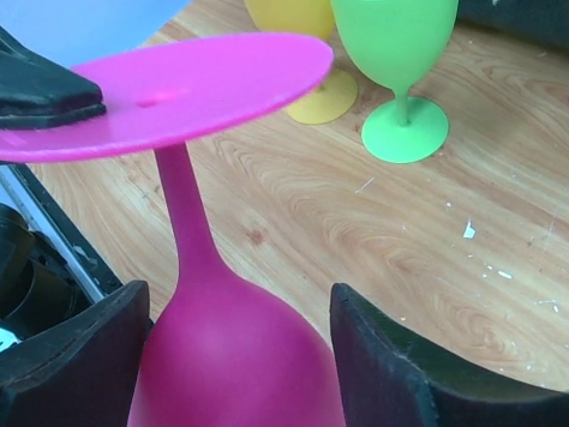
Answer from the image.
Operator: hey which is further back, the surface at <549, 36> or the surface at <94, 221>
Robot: The surface at <94, 221>.
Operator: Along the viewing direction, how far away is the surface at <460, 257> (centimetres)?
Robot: Approx. 35.7 cm.
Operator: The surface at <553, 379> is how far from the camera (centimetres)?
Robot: Approx. 29.9 cm.
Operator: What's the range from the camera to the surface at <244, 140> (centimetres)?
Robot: Approx. 47.8 cm.
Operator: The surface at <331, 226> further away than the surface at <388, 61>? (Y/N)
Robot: Y.
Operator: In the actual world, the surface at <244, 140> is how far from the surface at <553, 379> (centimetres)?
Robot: Approx. 33.0 cm.
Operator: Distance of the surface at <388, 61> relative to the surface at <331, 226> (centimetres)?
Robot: Approx. 14.0 cm.
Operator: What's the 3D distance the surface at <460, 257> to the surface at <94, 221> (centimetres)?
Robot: Approx. 35.4 cm.
